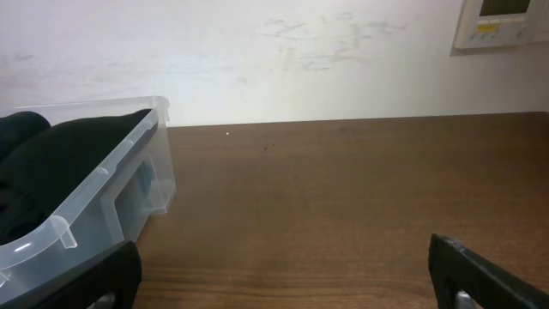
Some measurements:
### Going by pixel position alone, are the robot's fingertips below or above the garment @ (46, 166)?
The robot's fingertips appear below the garment @ (46, 166) in the image.

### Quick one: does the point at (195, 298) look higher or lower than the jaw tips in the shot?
The point at (195, 298) is lower in the shot.

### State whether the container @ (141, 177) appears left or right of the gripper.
Pretty sure it's left.

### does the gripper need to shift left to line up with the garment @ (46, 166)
Yes

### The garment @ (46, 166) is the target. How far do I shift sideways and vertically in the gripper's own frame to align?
The gripper should go 19cm left and 4cm down.

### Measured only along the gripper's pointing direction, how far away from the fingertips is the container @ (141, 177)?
Around 21cm to go.

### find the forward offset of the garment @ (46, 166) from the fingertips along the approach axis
Something like 14cm.

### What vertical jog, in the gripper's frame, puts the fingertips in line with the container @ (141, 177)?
The gripper should go 9cm down.

